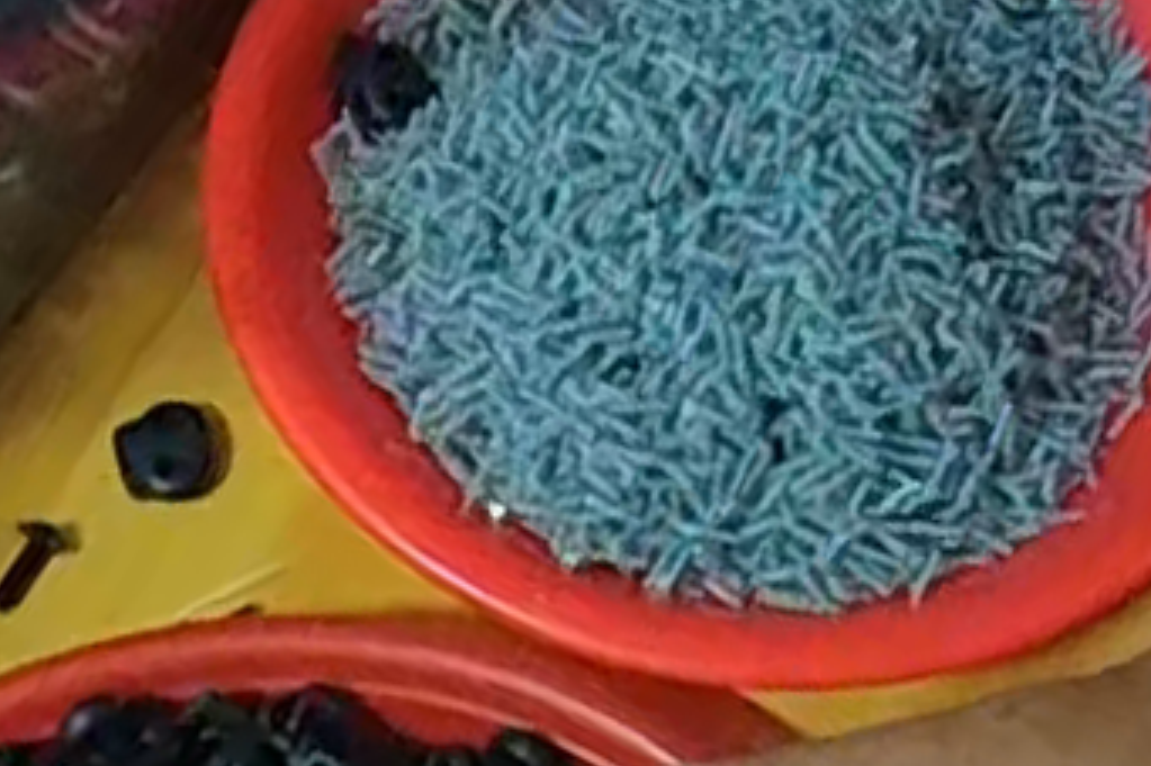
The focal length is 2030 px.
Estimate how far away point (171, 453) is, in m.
0.41
